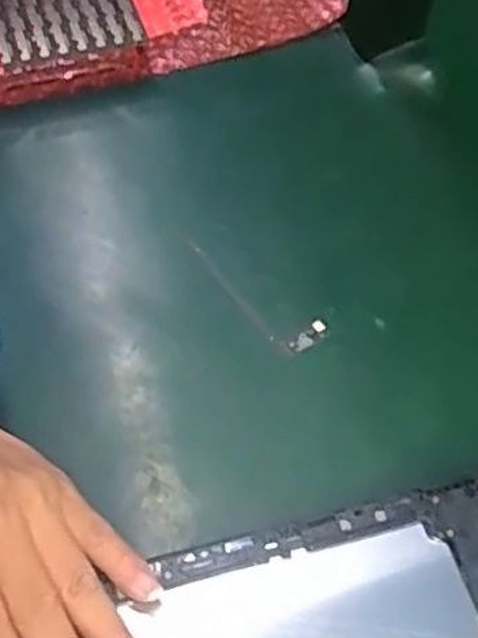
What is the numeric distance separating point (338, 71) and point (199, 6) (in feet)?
0.362

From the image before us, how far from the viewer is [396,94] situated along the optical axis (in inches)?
19.37

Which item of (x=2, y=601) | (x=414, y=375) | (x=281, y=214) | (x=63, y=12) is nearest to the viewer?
(x=2, y=601)

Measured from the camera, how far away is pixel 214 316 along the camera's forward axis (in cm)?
39.8

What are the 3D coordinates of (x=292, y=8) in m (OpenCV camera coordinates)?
(0.037, -0.215, 0.536)

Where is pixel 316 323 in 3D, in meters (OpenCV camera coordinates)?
(0.040, 0.002, 0.396)

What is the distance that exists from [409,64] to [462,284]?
168mm

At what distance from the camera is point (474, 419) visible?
0.373 m

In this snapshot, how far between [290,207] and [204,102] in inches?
4.10

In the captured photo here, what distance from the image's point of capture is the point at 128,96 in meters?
0.492

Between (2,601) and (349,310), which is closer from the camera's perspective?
(2,601)

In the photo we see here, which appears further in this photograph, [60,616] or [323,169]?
[323,169]

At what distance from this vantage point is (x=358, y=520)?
31.5 centimetres

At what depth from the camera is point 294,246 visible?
16.64 inches

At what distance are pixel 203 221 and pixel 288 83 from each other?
13.0 cm

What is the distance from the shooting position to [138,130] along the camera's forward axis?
47.7 centimetres

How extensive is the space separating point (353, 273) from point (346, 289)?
0.039 ft

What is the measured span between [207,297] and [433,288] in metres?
0.121

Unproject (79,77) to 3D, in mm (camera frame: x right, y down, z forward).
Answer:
(-101, -154, 485)

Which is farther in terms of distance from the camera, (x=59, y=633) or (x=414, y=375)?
(x=414, y=375)

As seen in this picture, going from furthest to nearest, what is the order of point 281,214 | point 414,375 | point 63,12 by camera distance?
1. point 63,12
2. point 281,214
3. point 414,375

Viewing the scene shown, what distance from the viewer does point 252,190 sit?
44.7 cm

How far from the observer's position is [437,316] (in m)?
0.402
